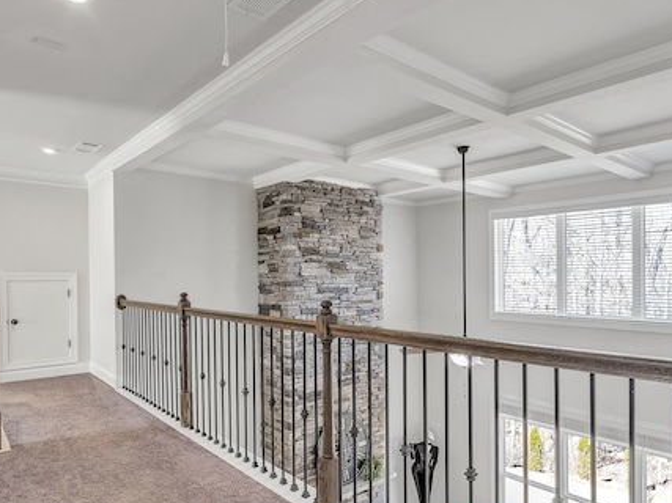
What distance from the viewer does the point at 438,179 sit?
5965 mm

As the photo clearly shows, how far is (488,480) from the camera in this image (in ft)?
22.1

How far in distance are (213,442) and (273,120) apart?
8.34 feet

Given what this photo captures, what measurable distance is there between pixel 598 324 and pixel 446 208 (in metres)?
2.79

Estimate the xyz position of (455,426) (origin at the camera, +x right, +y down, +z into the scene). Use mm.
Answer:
(1838, 2705, 7335)

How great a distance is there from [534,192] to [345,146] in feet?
10.4

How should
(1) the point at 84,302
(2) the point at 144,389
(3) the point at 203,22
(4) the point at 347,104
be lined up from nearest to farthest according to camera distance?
(3) the point at 203,22 < (4) the point at 347,104 < (2) the point at 144,389 < (1) the point at 84,302

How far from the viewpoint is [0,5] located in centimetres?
233

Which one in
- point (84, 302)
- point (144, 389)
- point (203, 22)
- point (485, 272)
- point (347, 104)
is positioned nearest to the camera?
point (203, 22)

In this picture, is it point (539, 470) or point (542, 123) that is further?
point (539, 470)

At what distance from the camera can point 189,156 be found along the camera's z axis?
5.13 m

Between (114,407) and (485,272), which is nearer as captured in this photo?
(114,407)

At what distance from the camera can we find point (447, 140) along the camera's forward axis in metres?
4.08

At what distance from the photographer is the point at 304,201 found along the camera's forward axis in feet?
20.0

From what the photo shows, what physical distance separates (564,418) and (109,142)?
19.9 feet

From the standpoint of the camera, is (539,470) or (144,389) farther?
(539,470)

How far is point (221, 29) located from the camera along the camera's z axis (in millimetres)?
2564

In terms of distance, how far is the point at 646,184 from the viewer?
561 cm

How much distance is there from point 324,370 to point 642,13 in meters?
2.35

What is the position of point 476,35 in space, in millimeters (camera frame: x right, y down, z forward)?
(744, -1147, 2651)

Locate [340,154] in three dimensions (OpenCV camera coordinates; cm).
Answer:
(4, -94, 481)

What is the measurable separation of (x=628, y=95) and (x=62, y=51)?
3.73 m

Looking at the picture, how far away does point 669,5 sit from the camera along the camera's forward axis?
7.79ft
